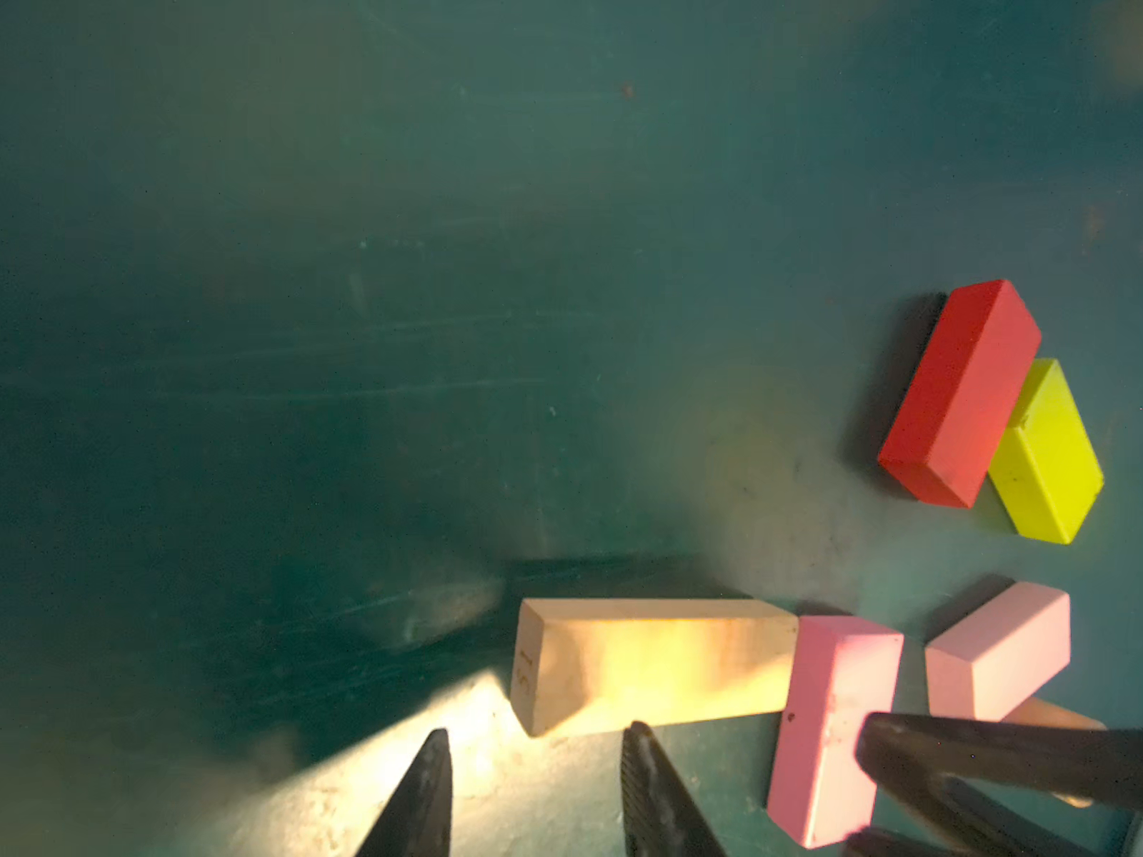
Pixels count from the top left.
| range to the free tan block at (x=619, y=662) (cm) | 10.6 |
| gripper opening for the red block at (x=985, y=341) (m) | 0.031 |
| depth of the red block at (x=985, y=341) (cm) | 14.5 |
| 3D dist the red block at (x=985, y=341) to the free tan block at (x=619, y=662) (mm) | 145 |
